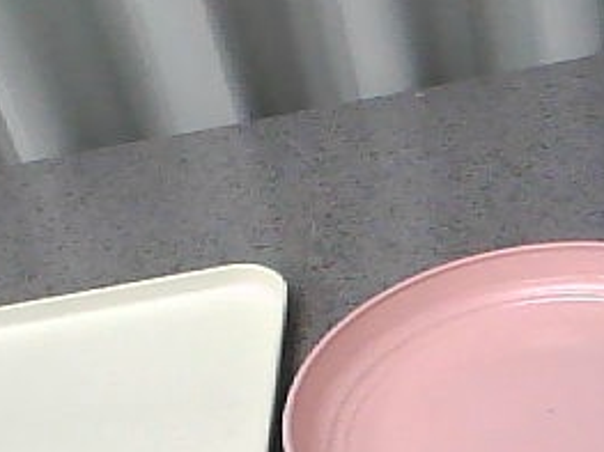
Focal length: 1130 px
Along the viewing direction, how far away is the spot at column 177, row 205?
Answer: Approx. 709 mm
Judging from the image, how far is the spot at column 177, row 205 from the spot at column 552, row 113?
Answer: Approx. 234 mm
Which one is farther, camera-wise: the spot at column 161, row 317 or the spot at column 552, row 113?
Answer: The spot at column 552, row 113
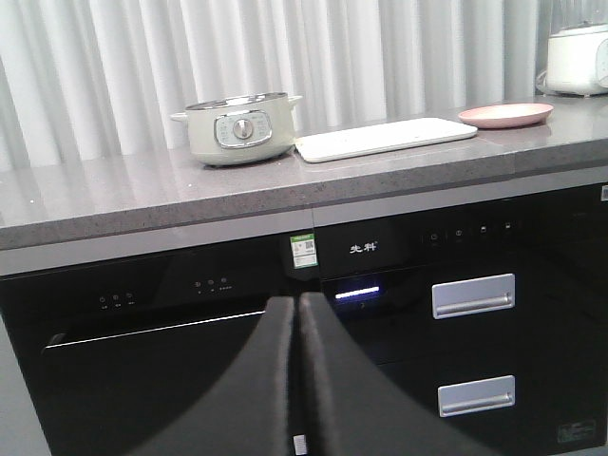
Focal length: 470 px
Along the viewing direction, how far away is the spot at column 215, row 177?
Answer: Approx. 957 mm
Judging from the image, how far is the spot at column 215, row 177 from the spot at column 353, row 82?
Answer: Approx. 659 mm
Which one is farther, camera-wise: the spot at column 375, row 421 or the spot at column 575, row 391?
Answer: The spot at column 575, row 391
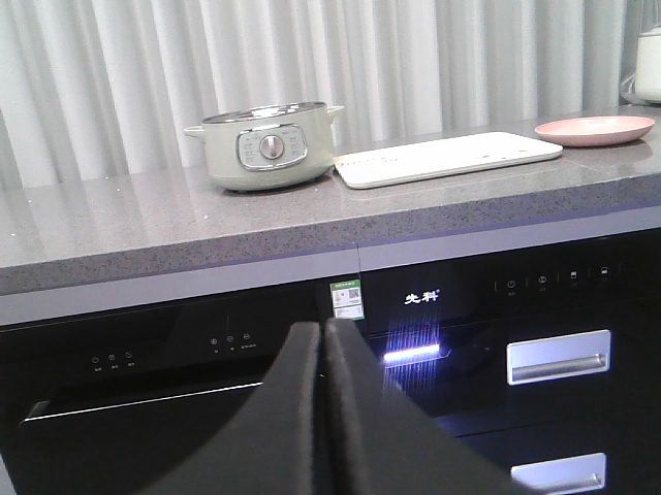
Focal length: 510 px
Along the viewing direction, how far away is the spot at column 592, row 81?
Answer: Approx. 1339 mm
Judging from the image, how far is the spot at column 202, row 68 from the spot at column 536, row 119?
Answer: Approx. 844 mm
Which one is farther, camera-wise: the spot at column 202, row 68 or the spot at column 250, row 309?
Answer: The spot at column 202, row 68
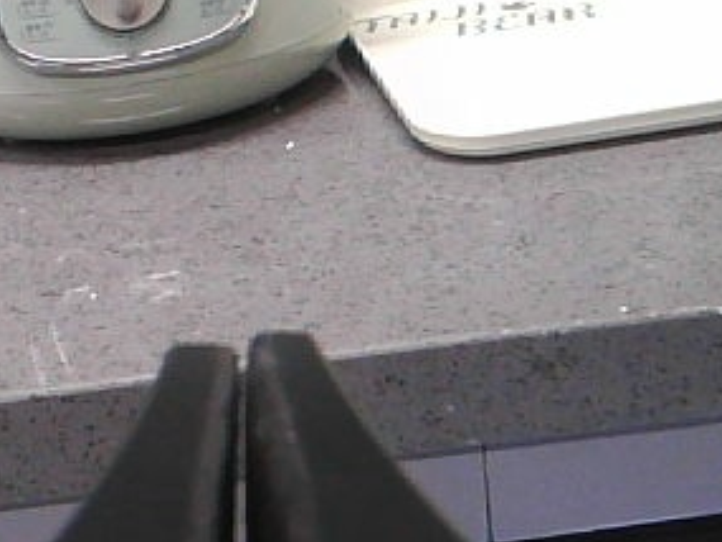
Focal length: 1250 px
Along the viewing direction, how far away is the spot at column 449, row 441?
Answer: Approx. 418 mm
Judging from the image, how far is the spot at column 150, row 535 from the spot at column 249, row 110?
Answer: Approx. 539 mm
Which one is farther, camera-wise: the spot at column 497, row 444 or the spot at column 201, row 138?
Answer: The spot at column 201, row 138
